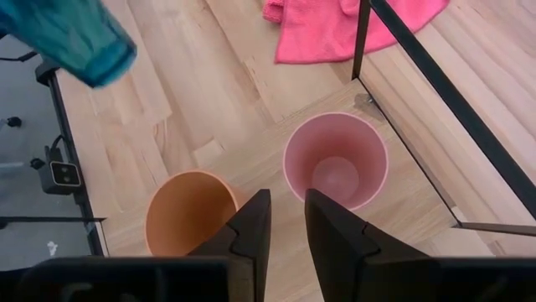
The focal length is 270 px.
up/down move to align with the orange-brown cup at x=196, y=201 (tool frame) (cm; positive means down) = 9
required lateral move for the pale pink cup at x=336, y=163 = right
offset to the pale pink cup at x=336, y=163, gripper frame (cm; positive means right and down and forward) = 7, 7, 20
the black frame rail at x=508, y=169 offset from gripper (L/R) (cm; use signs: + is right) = 13
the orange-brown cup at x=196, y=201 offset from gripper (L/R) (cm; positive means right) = -8
